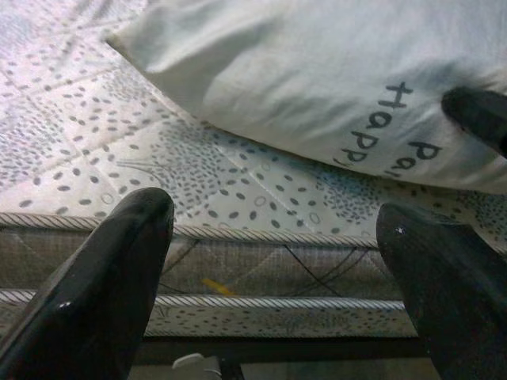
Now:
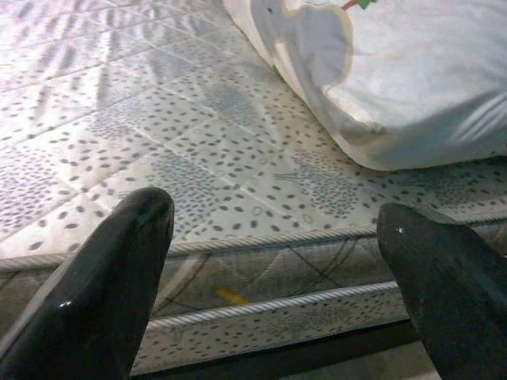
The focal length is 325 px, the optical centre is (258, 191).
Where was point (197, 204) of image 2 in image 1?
[197, 184]
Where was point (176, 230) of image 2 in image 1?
hidden
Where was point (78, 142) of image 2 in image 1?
[92, 99]
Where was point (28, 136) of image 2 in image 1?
[45, 87]
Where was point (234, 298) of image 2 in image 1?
[220, 288]
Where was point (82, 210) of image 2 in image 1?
[79, 173]
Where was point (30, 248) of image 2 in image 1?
[20, 205]
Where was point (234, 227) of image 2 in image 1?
[230, 215]
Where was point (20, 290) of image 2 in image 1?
[5, 245]
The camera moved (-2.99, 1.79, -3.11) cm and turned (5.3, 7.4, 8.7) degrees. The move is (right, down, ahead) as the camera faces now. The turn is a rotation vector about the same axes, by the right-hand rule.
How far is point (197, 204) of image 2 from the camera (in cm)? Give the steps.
In image 1: (197, 184)
Lens distortion: small
Corrected for the turn = (197, 184) rotated by (-5.3, -7.4, -8.7) degrees = (154, 227)
Shift in x = 154 - 197 = -43 px
Pixels from centre = 154 - 258 = -104 px
Depth = (focal length * move right - pixels from centre * move ahead) / shift = (325 * (-2.99) - (-104) * (-3.11)) / (-43) = (-971.75 - 323.44) / (-43) = -1295.19 / (-43) = 30.1 cm
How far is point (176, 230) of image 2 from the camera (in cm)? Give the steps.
In image 1: hidden, so can't triangulate
Depth: about 27.6 cm
